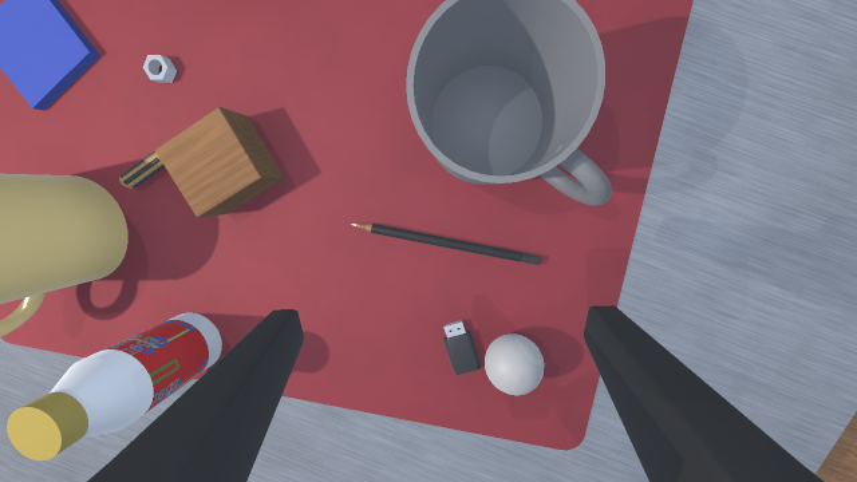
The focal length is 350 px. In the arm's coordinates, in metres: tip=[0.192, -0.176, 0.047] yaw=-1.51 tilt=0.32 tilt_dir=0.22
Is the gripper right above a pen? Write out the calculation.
Pen: pixel (451, 243)
Where the gripper would land: (451, 243)
Offset right in the picture ~ 0.000 m
Offset up in the picture ~ 0.000 m
Picture right, in the arm's axes = (cos(yaw), sin(yaw)) = (cos(-1.51), sin(-1.51)) = (0.061, -0.998)
Picture up, in the arm's axes = (-sin(yaw), cos(yaw)) = (0.998, 0.061)
Move = offset right * picture right + offset up * picture up = 0.000 * (0.061, -0.998) + 0.000 * (0.998, 0.061) = (0.000, 0.000) m
Goal = tip + move = (0.192, -0.176) + (0.000, 0.000) = (0.192, -0.176) m
Length of the move = sqrt(0.000**2 + 0.000**2) = 0.000 m
Lined up (within 0.02 m)? 0.000 < 0.02, so yes
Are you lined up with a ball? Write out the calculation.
Ball: pixel (514, 364)
Where the gripper would land: (451, 243)
Offset right in the picture ~ 0.040 m
Offset up in the picture ~ -0.074 m
Picture right, in the arm's axes = (cos(yaw), sin(yaw)) = (cos(-1.51), sin(-1.51)) = (0.061, -0.998)
Picture up, in the arm's axes = (-sin(yaw), cos(yaw)) = (0.998, 0.061)
Move = offset right * picture right + offset up * picture up = 0.040 * (0.061, -0.998) + (-0.074) * (0.998, 0.061) = (-0.071, -0.044) m
Goal = tip + move = (0.192, -0.176) + (-0.071, -0.044) = (0.121, -0.220) m
Length of the move = sqrt((-0.071)**2 + (-0.044)**2) = 0.084 m
Lined up (within 0.02 m)? 0.084 >= 0.02, so no
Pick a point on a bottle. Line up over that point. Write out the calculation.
Bottle: pixel (115, 386)
Where the gripper would land: (451, 243)
Offset right in the picture ~ -0.191 m
Offset up in the picture ~ -0.069 m
Picture right, in the arm's axes = (cos(yaw), sin(yaw)) = (cos(-1.51), sin(-1.51)) = (0.061, -0.998)
Picture up, in the arm's axes = (-sin(yaw), cos(yaw)) = (0.998, 0.061)
Move = offset right * picture right + offset up * picture up = -0.191 * (0.061, -0.998) + (-0.069) * (0.998, 0.061) = (-0.081, 0.186) m
Goal = tip + move = (0.192, -0.176) + (-0.081, 0.186) = (0.111, 0.010) m
Length of the move = sqrt((-0.081)**2 + 0.186**2) = 0.203 m
Lined up already (within 0.02 m)? 0.203 >= 0.02, so no
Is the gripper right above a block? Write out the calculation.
Block: pixel (218, 162)
Where the gripper would land: (451, 243)
Offset right in the picture ~ -0.148 m
Offset up in the picture ~ 0.059 m
Picture right, in the arm's axes = (cos(yaw), sin(yaw)) = (cos(-1.51), sin(-1.51)) = (0.061, -0.998)
Picture up, in the arm's axes = (-sin(yaw), cos(yaw)) = (0.998, 0.061)
Move = offset right * picture right + offset up * picture up = -0.148 * (0.061, -0.998) + 0.059 * (0.998, 0.061) = (0.050, 0.151) m
Goal = tip + move = (0.192, -0.176) + (0.050, 0.151) = (0.242, -0.025) m
Length of the move = sqrt(0.050**2 + 0.151**2) = 0.159 m
Lined up (within 0.02 m)? 0.159 >= 0.02, so no
